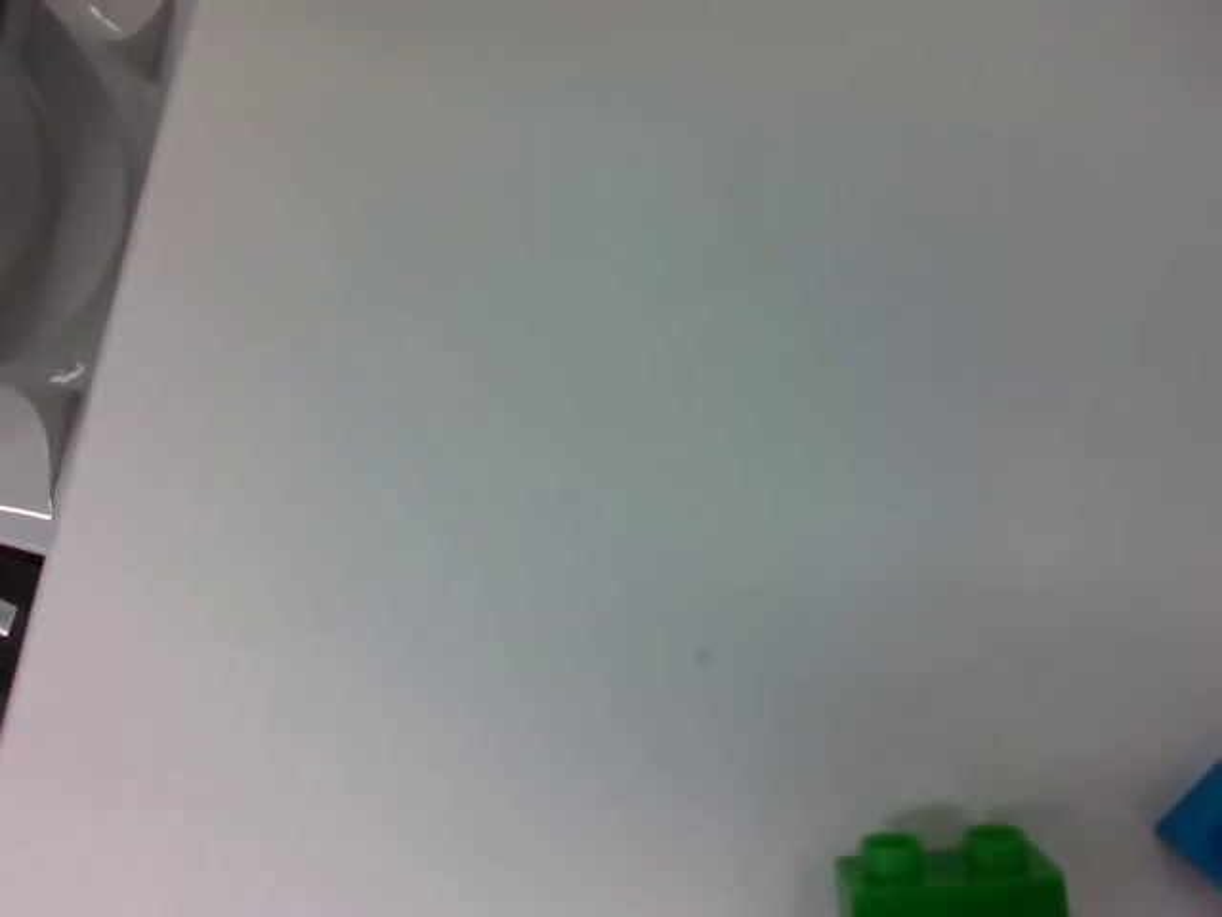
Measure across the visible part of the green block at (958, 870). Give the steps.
Real size ≈ 3.2 cm
Edges: (837, 870), (1060, 870)
Size in the image = 1060 − 837 = 223 px
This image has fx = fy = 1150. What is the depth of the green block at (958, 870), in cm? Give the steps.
Distance = focal length × real size ÷ size in the image = 1150 × 3.2 ÷ 223 = 16.5 cm
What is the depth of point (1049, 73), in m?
0.180
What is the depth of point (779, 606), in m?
0.181
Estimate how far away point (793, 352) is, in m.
0.181
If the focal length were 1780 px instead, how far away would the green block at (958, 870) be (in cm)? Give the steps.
Distance = focal length × real size ÷ size in the image = 1780 × 3.2 ÷ 223 = 25.5 cm
